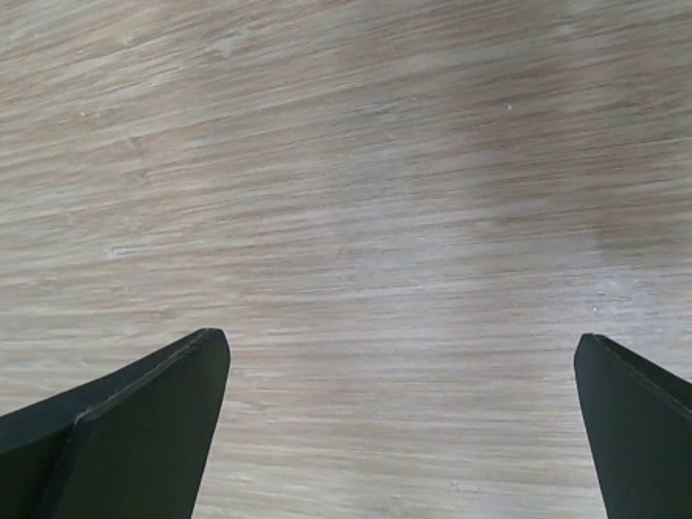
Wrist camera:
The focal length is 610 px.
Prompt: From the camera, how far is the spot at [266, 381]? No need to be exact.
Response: Approx. 0.25 m

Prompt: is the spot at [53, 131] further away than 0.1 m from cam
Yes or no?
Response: Yes

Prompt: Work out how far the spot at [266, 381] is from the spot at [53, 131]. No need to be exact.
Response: Approx. 0.12 m

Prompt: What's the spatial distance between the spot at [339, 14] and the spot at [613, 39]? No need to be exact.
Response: Approx. 0.07 m

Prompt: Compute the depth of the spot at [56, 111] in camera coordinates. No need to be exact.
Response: Approx. 0.24 m

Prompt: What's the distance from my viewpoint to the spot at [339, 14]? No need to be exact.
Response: Approx. 0.17 m

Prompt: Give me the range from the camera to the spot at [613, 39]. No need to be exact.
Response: Approx. 0.14 m

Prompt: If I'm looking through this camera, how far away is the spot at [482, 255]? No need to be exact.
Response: Approx. 0.18 m

